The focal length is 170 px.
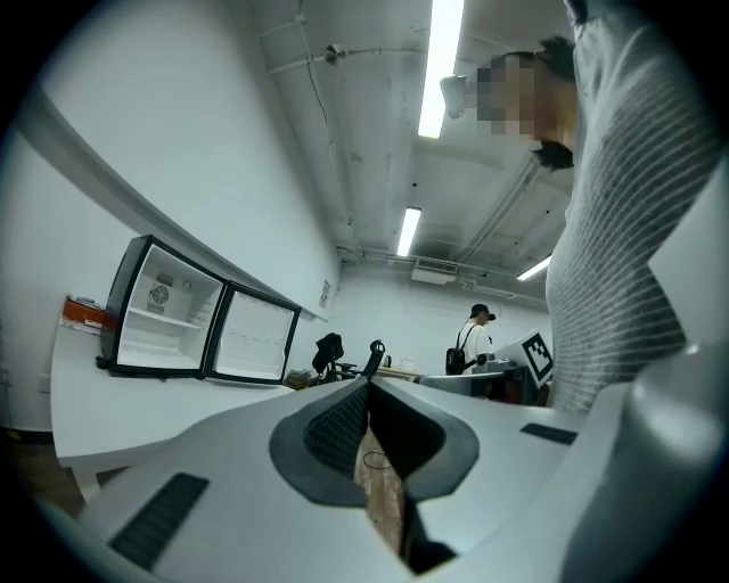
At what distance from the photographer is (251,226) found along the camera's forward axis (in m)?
1.411

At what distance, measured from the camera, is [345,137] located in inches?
67.55

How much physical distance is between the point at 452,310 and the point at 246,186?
4.523 m

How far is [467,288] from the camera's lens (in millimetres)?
3954

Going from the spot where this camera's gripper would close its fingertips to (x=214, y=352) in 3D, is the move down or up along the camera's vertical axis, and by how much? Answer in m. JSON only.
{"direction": "down", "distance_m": 0.216}

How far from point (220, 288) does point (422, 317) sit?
13.160 ft

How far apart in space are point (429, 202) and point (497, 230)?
1.497m

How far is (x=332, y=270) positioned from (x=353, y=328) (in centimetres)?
148.9

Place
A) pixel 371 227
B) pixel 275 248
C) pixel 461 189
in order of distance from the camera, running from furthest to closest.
pixel 371 227
pixel 461 189
pixel 275 248

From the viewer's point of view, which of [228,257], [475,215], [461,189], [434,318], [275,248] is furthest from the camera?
[434,318]

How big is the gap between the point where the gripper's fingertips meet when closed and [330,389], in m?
0.035

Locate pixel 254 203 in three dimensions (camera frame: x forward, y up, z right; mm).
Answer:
(1377, 848, -1060)

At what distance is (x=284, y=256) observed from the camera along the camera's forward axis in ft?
6.756

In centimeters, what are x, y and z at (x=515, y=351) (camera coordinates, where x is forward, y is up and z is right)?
(16.7, -7.5, 18.7)

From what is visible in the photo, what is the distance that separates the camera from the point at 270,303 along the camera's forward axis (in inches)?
32.72

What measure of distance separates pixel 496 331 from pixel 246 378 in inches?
195.77

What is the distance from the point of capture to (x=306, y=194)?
225.6 centimetres

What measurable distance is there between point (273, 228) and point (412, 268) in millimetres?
3172

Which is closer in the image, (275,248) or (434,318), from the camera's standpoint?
(275,248)

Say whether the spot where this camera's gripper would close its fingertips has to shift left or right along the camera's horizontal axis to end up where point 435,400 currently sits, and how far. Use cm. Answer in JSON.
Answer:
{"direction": "right", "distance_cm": 2.8}

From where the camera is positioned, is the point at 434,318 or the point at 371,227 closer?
the point at 371,227

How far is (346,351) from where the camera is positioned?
12.917 feet

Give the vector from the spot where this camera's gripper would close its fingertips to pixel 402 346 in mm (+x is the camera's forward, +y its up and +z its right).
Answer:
(3752, -1247, 872)

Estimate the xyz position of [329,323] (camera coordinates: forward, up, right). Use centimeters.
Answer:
(419.0, -81.7, -88.0)

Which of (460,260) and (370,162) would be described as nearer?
(370,162)

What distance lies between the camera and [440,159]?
182.3 cm

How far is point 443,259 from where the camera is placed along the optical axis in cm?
386.2
